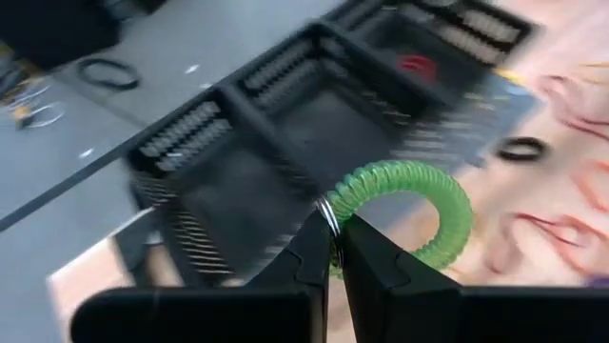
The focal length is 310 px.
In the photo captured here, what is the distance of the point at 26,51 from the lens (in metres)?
1.759

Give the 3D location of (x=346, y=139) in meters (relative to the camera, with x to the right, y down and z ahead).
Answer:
(0.040, -0.034, 0.306)

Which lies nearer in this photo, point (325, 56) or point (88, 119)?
point (325, 56)

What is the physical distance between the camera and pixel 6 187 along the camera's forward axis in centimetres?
162.1

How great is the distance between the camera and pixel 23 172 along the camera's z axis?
1646mm

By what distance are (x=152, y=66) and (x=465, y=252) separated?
1999 mm

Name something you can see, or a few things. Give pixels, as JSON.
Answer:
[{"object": "red band", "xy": [416, 65]}]

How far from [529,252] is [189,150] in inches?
15.62

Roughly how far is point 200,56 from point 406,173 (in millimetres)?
1965

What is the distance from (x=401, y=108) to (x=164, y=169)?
0.234m

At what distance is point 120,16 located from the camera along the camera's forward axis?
6.833ft

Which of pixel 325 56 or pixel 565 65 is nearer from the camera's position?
pixel 325 56

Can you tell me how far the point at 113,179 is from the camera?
1.536 m

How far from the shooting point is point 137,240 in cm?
41.2

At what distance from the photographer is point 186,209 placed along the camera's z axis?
0.285 metres

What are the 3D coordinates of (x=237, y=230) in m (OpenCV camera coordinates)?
(-0.062, 0.050, 0.277)

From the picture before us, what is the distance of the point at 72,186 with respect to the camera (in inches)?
61.30

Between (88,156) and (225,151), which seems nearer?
(225,151)
